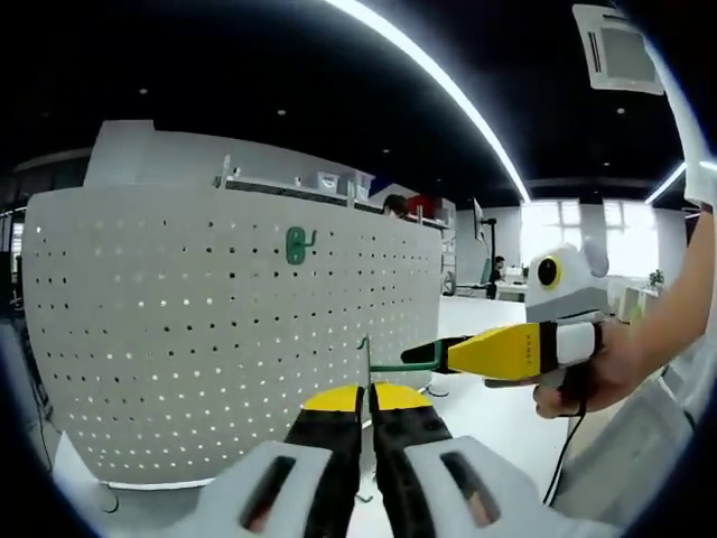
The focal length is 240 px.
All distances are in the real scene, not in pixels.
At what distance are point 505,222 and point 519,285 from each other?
7.931ft

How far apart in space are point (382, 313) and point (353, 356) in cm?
8.6

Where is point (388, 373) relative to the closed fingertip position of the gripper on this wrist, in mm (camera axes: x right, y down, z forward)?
(50, 131, 280)

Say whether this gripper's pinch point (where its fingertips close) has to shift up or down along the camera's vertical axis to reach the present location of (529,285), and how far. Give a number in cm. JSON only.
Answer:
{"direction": "up", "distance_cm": 4.1}

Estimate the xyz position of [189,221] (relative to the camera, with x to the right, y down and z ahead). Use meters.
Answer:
(-0.170, -0.052, 0.184)

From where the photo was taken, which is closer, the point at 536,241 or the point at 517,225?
the point at 536,241

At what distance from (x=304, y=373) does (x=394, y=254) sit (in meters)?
0.236

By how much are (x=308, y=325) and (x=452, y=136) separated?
11.194ft

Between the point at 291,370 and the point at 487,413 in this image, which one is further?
the point at 487,413

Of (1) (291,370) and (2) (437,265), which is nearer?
(1) (291,370)

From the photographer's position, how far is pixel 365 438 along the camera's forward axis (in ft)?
1.106

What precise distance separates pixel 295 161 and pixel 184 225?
314.8 cm

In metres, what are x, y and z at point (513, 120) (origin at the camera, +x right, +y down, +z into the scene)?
(1.971, -2.000, 2.120)

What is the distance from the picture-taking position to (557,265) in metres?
0.143

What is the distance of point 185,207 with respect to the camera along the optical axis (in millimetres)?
179

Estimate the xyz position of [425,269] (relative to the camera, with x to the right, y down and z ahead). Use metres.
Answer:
(0.126, -0.010, 0.464)

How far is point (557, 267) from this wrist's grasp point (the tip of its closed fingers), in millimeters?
170

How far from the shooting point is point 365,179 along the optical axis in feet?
10.267

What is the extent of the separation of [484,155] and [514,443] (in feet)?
13.189

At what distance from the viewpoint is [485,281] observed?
2.044 metres

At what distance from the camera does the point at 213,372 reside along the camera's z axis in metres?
0.204

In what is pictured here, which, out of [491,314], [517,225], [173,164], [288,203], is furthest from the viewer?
[517,225]

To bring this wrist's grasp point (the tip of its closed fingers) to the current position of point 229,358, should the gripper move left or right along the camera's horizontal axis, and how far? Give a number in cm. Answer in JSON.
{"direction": "left", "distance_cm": 14.3}

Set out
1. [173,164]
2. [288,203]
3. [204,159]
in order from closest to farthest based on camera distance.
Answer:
1. [288,203]
2. [173,164]
3. [204,159]

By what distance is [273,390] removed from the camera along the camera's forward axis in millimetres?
255

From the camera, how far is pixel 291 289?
0.890 feet

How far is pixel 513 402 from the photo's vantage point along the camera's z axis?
38.9cm
